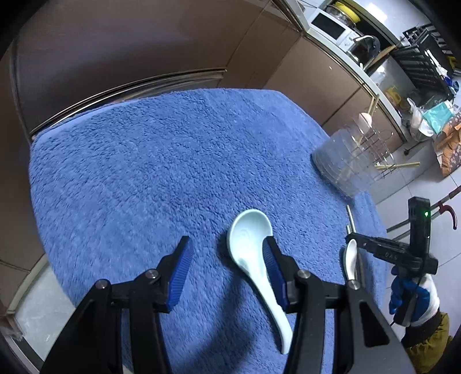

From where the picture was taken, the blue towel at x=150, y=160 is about 154 mm away.
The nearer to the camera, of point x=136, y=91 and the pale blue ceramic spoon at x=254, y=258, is the pale blue ceramic spoon at x=254, y=258.
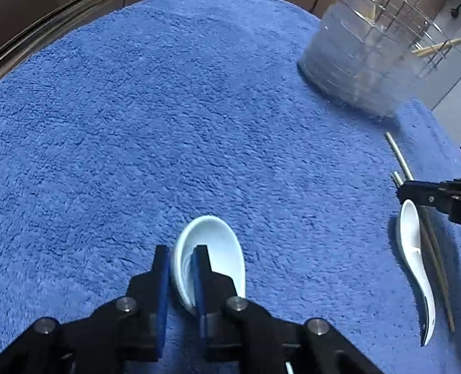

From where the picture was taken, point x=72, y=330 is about 59 mm away.
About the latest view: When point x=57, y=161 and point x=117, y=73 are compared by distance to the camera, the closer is point x=57, y=161.
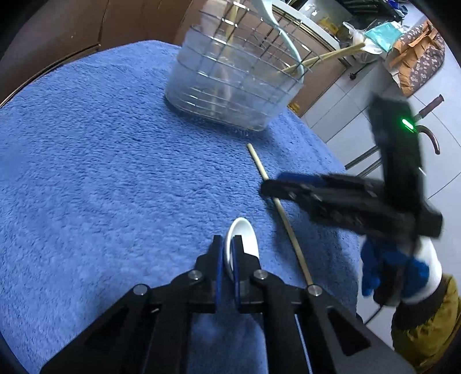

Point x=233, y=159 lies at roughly 185 mm from the camera.
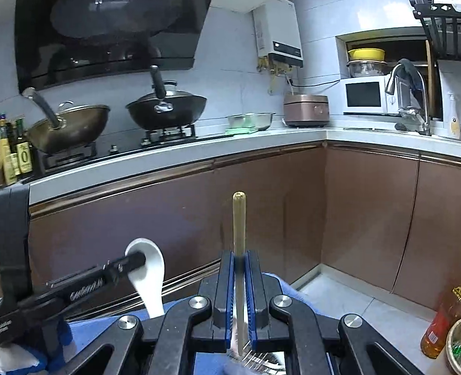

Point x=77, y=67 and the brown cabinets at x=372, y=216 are 1480 mm apart.
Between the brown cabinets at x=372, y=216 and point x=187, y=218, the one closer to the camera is point x=187, y=218.
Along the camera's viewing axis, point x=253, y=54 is 1351 mm out.
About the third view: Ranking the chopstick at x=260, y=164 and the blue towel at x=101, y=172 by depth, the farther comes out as the chopstick.
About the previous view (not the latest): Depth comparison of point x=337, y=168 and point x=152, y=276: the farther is point x=337, y=168.
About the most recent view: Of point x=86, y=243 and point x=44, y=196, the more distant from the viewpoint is point x=86, y=243.
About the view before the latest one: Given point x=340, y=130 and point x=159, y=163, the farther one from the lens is point x=340, y=130.
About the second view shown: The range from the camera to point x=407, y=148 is 274 mm.
